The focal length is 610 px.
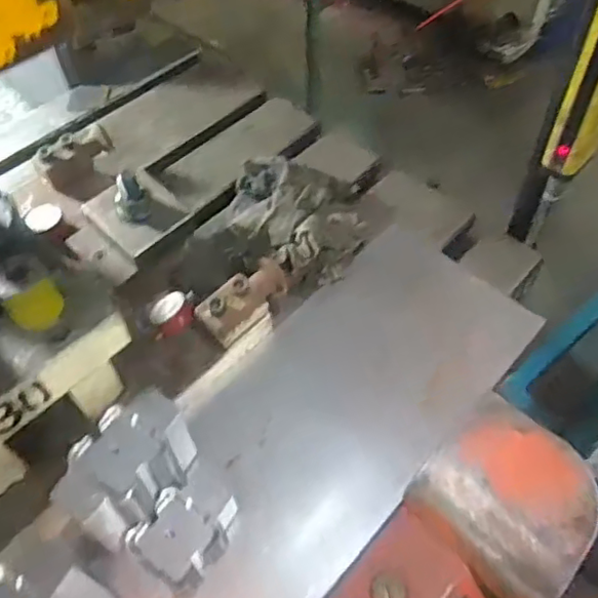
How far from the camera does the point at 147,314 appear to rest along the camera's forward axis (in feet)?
1.95

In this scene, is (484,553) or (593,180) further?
(593,180)

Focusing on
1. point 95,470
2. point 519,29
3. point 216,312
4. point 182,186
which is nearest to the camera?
point 95,470

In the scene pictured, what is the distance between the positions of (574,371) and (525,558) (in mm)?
815

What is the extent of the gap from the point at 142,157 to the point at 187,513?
1.538 feet

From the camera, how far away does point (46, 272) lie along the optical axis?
482 mm

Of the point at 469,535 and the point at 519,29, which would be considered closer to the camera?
the point at 469,535

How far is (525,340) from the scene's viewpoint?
2.040 feet

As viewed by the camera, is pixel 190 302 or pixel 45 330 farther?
pixel 190 302

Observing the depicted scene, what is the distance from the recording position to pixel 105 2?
32.9 cm

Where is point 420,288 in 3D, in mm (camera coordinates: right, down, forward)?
(128, -14, 654)

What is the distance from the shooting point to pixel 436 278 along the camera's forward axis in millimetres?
659

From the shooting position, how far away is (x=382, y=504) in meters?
0.61

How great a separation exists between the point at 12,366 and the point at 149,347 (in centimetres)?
13.8

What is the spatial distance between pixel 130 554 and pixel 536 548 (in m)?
0.31

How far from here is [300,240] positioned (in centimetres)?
64.7

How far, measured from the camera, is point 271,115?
0.77 meters

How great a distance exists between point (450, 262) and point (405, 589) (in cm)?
32.8

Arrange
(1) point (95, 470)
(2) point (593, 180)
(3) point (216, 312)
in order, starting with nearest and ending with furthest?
(1) point (95, 470) → (3) point (216, 312) → (2) point (593, 180)

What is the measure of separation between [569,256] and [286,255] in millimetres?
1059

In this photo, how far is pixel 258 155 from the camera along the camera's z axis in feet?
2.42

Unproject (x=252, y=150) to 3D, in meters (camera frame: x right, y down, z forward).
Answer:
(-0.058, -0.187, 0.745)

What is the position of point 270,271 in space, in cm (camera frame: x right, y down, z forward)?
(-2.9, -3.0, 61.1)
